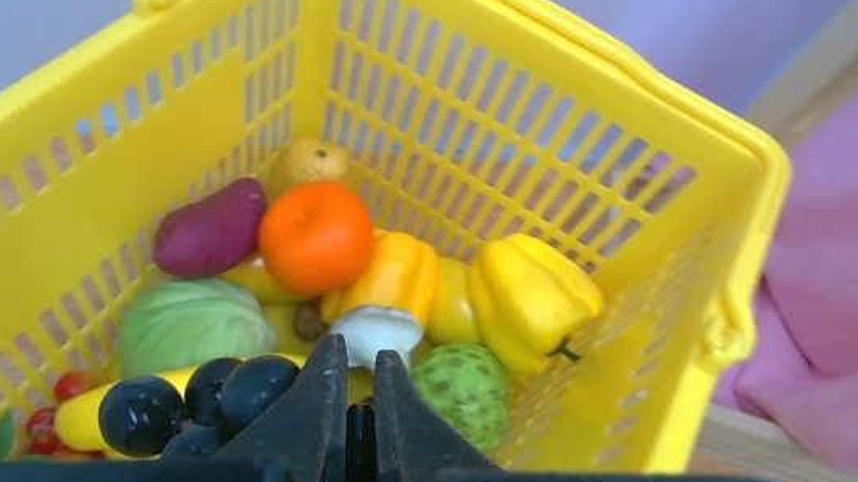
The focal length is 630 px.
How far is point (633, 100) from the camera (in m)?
0.35
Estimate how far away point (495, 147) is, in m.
0.42
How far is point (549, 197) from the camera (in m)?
0.42
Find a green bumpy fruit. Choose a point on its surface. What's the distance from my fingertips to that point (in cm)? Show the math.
Where the fingertips would meet: at (363, 358), depth ≈ 14.9 cm
Green bumpy fruit: at (462, 379), depth ≈ 40.7 cm
Ahead = object depth − fingertip depth = 40.7 − 14.9 = 25.8 cm
Right of the fingertips ≈ 6.2 cm
Down from the fingertips ≈ 4.6 cm
Distance = √(ahead² + right² + down²) = √(25.8² + 6.2² + 4.6²) = 26.9 cm
